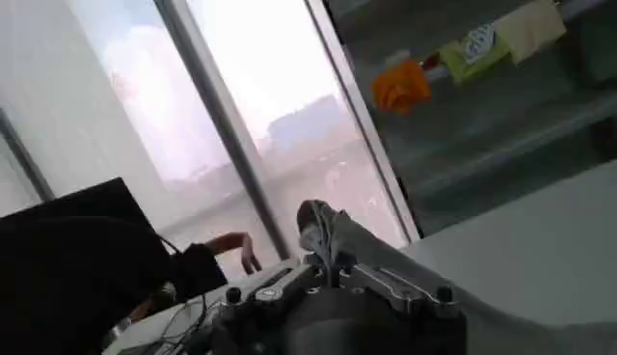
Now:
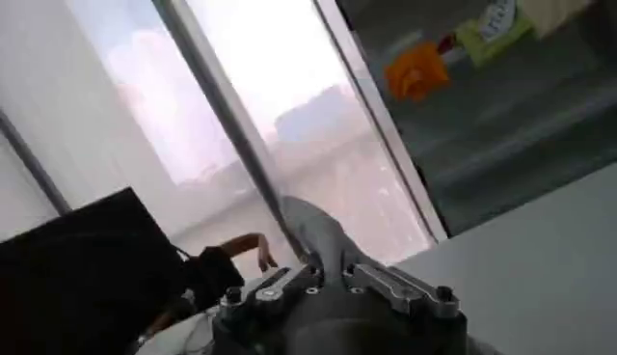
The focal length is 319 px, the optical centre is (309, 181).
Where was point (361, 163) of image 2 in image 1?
[347, 170]
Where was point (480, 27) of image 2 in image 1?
[462, 49]
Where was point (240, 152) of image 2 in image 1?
[231, 154]
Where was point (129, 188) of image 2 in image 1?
[120, 179]
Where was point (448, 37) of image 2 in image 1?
[434, 55]
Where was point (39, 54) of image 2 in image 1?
[35, 44]
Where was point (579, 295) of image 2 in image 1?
[518, 291]
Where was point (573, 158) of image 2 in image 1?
[545, 177]
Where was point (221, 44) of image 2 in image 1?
[218, 47]
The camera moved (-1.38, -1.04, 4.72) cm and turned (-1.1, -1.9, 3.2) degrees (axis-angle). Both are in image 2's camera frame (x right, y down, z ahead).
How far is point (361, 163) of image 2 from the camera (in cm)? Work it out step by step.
In image 1: (347, 170)
Lens distortion: small
Without the rotation = (347, 170) rotated by (1.1, 1.9, -3.2) degrees = (357, 161)
Shift in x = 357 - 361 = -4 px, too small to triangulate
Depth by eye ≈ 167.8 cm
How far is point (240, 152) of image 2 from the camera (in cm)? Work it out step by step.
In image 1: (231, 154)
Lens distortion: small
Without the rotation = (231, 154) rotated by (1.1, 1.9, -3.2) degrees = (240, 152)
Shift in x = 240 - 240 = 0 px, too small to triangulate
Depth by eye ≈ 178.0 cm
